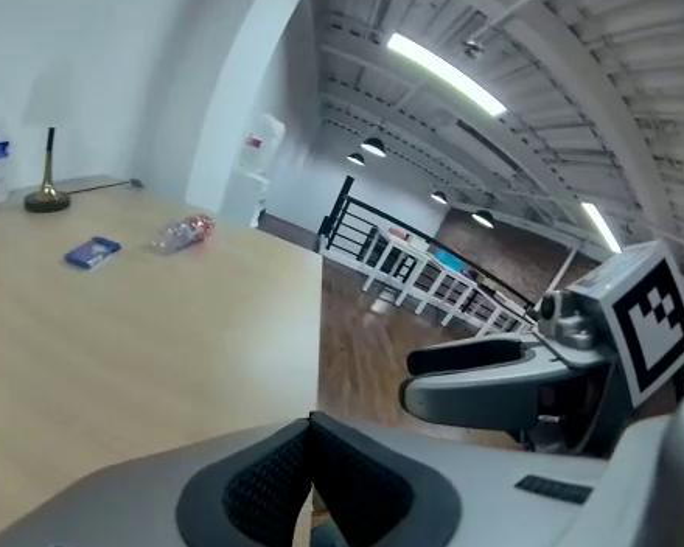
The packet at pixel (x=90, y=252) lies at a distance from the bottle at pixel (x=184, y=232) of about 19.8 cm.
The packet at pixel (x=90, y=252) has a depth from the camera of 28.1 cm.
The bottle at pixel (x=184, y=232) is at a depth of 44.6 cm.
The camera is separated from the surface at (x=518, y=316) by 287.8 cm.
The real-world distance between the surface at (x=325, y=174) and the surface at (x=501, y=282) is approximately 418.9 cm.
